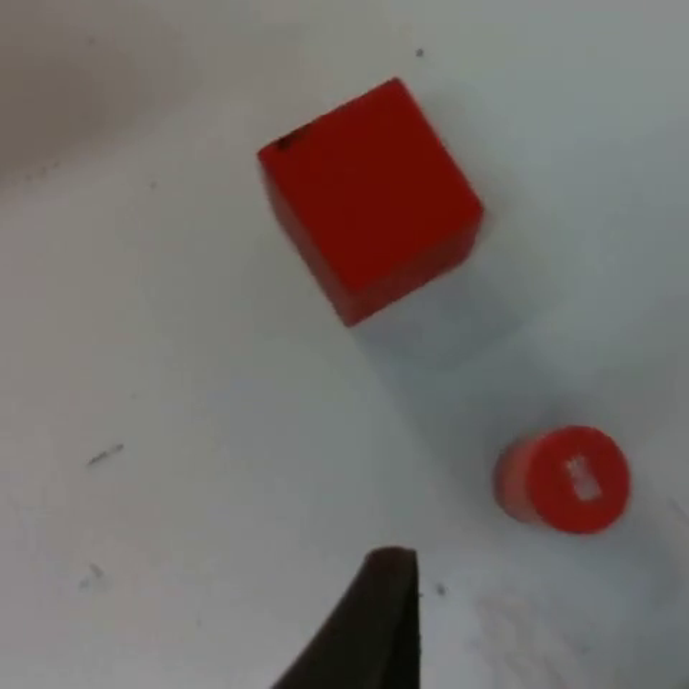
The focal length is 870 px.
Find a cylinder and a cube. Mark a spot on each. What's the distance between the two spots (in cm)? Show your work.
Cylinder: at (564, 478), depth ≈ 22.9 cm
Cube: at (369, 198), depth ≈ 24.4 cm
Gap in the image plane ≈ 9.3 cm
Depth gap = 24.4 - 22.9 = 1.5 cm
Total distance = √(gap in the image plane² + depth gap²) = √(9.3² + 1.5²) = 9.4 cm
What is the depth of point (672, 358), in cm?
30.1
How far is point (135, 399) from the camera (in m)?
0.276
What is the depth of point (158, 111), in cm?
29.3
